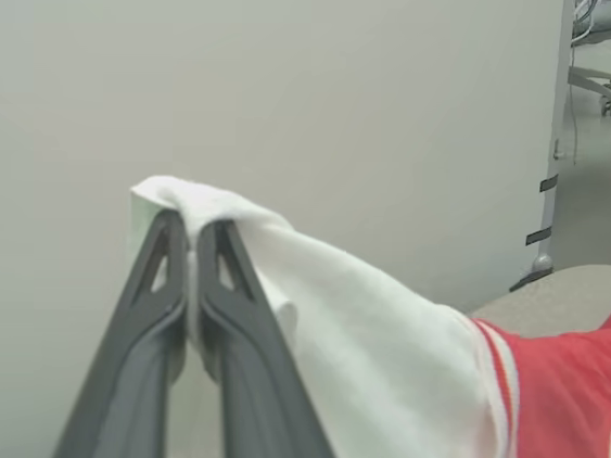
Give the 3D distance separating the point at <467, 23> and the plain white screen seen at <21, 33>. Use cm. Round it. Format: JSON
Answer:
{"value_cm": 59}
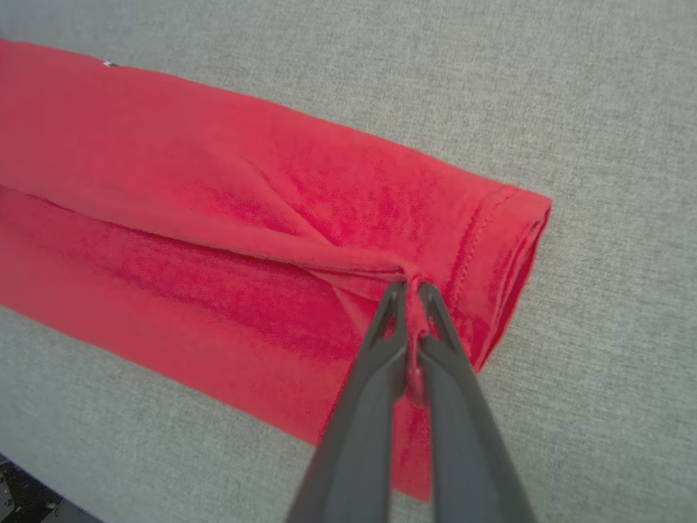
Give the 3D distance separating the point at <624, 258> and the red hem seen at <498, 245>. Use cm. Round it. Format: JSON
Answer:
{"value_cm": 6}
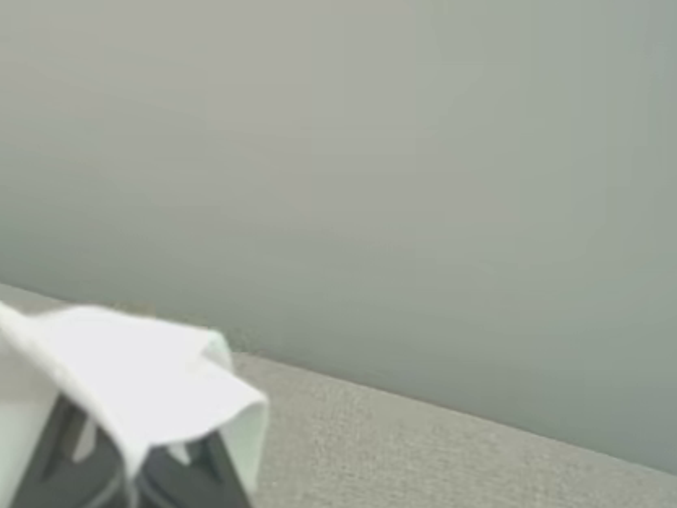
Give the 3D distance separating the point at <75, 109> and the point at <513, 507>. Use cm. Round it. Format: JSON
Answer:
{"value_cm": 41}
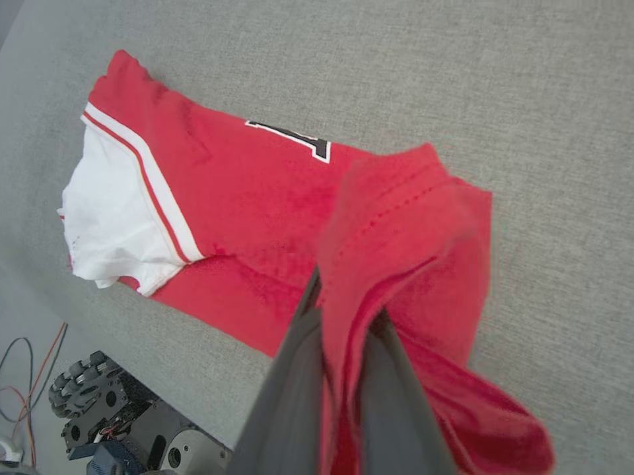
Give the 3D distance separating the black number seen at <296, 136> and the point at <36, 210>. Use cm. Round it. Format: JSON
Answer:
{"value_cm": 32}
